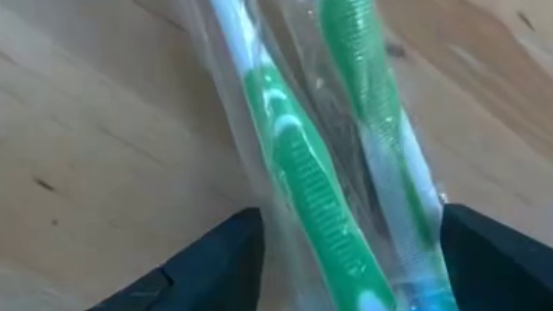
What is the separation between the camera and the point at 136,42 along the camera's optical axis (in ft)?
0.288

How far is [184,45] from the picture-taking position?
92mm

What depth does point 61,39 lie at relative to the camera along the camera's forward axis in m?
0.086

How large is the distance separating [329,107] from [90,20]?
49mm

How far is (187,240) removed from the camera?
0.101 m

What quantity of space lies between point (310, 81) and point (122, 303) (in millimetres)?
57

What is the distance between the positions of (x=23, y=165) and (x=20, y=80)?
1.6cm

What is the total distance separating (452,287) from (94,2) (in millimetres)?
90

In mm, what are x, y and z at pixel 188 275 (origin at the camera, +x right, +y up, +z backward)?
(-13, -18, -72)

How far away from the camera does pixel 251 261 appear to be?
3.58 inches

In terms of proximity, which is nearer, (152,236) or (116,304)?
(116,304)

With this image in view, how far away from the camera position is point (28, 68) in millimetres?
86

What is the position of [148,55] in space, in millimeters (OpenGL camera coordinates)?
(-24, 19, -89)

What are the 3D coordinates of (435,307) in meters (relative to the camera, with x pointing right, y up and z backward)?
(0.037, -0.036, -0.108)

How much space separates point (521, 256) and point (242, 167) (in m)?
0.056

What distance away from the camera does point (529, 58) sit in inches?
3.81

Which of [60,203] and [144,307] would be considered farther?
[60,203]

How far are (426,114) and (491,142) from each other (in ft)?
0.054

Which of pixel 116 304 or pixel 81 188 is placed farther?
pixel 81 188

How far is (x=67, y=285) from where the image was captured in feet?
0.319

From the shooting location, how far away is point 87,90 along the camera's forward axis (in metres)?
0.088
